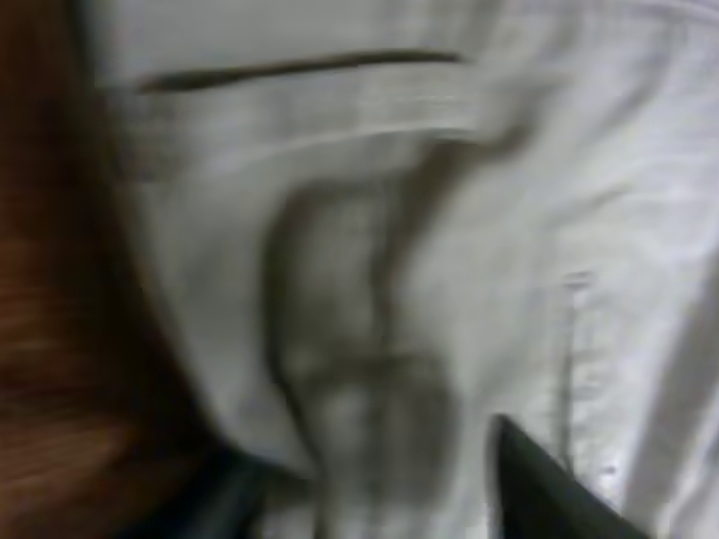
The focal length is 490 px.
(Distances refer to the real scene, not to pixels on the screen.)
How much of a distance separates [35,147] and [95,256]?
1.8cm

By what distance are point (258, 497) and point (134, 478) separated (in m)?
0.024

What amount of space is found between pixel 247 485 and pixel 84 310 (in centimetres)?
3.9

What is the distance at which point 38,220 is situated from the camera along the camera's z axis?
7.7 cm

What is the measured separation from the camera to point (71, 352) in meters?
0.081

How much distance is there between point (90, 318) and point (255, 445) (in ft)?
0.115

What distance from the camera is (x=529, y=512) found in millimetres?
68

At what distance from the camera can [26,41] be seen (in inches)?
2.91

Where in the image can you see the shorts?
(504, 225)

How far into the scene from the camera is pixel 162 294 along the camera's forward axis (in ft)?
0.268

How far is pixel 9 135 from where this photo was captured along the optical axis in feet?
0.244

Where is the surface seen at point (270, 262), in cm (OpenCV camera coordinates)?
(-1.6, -0.1, 9.0)

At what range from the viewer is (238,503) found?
0.241ft

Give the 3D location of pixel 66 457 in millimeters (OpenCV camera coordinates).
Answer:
(-49, 31, 83)

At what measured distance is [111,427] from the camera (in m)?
0.086
